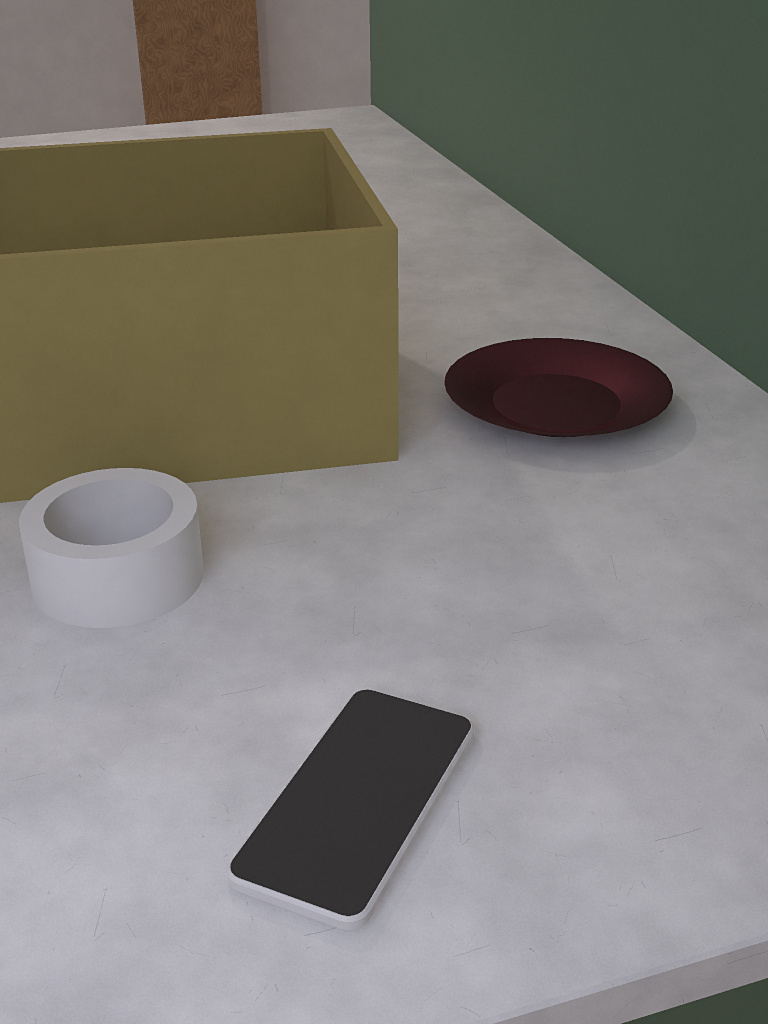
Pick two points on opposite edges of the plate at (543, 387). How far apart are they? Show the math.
Physical size ≈ 17.1 cm
Edges: (445, 387), (671, 387)
Size in pixels = 671 - 445 = 226 px
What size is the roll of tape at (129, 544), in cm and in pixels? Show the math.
Physical size ≈ 10.0 cm
Edges: (26, 560), (199, 535)
Size in pixels = √((199 - 26)² + (560 - 535)²) = 175 px
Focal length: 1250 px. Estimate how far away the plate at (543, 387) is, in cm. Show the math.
Distance = focal length · physical size / size in pixels = 1250 · 17.1 / 226 = 94.6 cm
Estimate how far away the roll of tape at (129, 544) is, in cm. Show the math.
Distance = focal length · physical size / size in pixels = 1250 · 10.0 / 175 = 71.4 cm
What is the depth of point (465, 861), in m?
0.568
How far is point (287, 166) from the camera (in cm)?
102.1
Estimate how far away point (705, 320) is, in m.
1.047
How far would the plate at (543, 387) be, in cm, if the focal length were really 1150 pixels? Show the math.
Distance = focal length · physical size / size in pixels = 1150 · 17.1 / 226 = 87.0 cm
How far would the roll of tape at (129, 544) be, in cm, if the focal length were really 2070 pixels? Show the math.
Distance = focal length · physical size / size in pixels = 2070 · 10.0 / 175 = 118.3 cm
